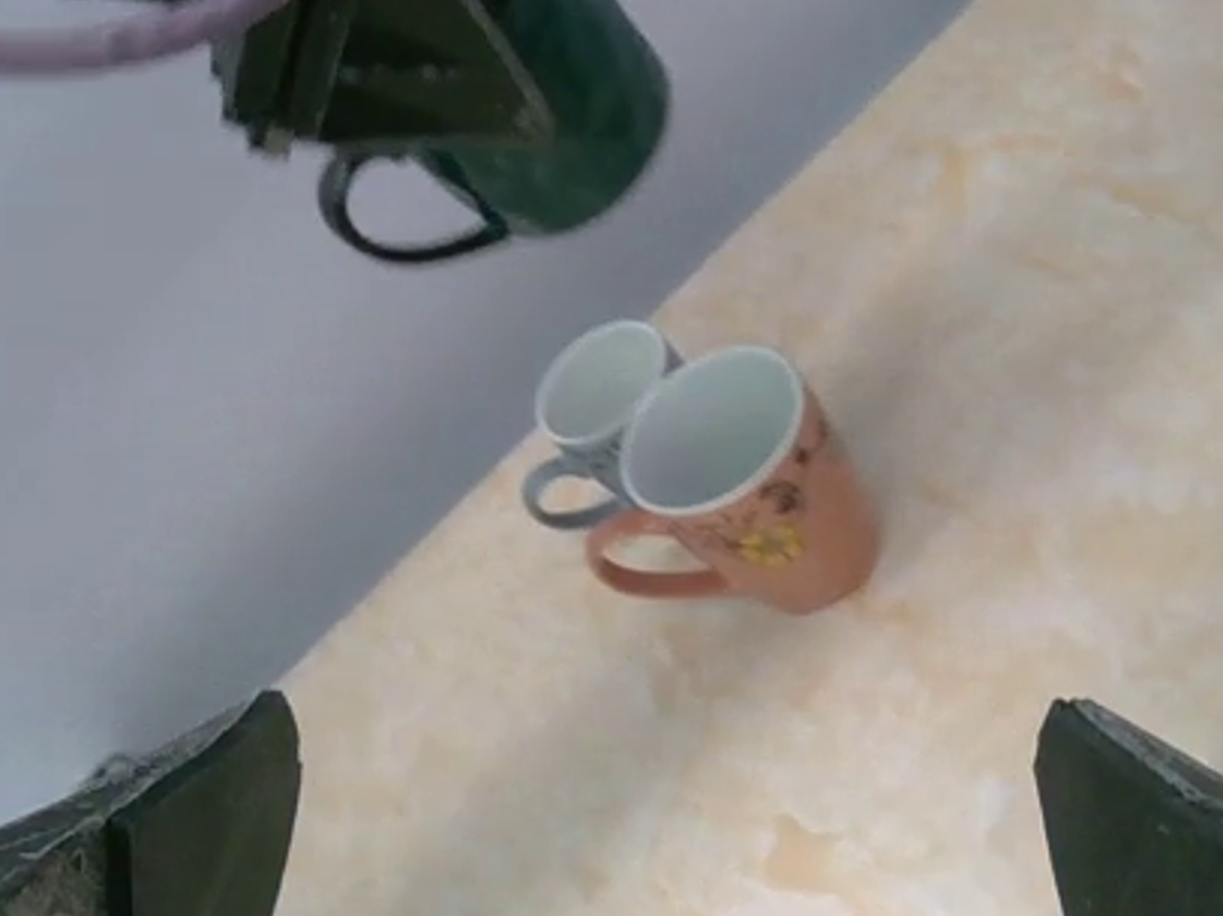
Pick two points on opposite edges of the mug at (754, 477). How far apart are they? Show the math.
True size ≈ 9.8 cm
Opposite edges: (623, 462), (865, 490)
Size in the image = √((865 - 623)² + (490 - 462)²) = 244 px
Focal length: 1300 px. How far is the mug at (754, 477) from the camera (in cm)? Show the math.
Distance = focal length × true size / size in the image = 1300 × 9.8 / 244 = 52.2 cm
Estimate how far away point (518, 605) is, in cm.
66.5
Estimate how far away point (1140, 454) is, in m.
0.529
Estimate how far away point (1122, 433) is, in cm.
54.0
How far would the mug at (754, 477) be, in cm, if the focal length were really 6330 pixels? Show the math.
Distance = focal length × true size / size in the image = 6330 × 9.8 / 244 = 254.2 cm
